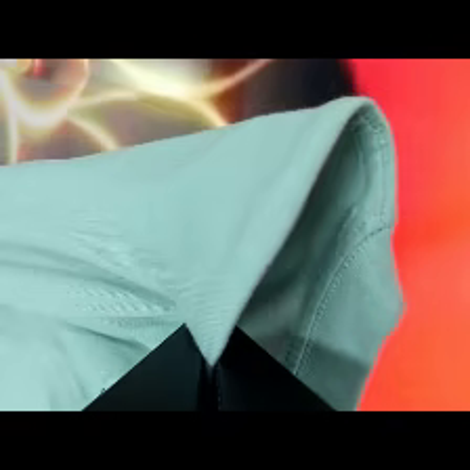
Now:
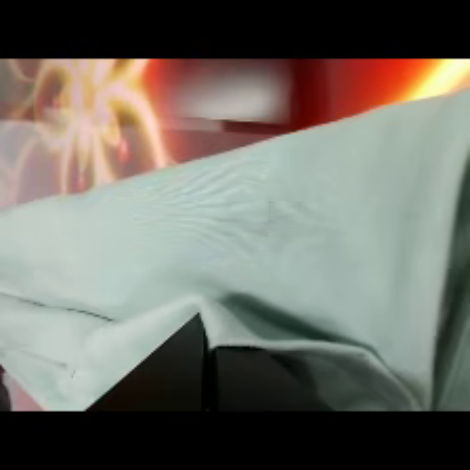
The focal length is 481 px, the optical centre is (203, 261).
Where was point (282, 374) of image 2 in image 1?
on the gripper
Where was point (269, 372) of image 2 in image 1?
on the gripper
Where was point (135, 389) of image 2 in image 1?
on the gripper
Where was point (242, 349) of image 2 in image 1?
on the gripper
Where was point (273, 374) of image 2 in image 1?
on the gripper
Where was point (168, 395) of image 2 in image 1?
on the gripper
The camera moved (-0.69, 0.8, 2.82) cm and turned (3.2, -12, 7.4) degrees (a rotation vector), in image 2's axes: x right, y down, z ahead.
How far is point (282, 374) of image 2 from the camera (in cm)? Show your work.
Match in image 1: it moves with the camera, so can't triangulate
Depth by eye ≈ 14.1 cm
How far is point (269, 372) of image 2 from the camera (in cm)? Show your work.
Match in image 1: it moves with the camera, so can't triangulate
Depth by eye ≈ 14.2 cm
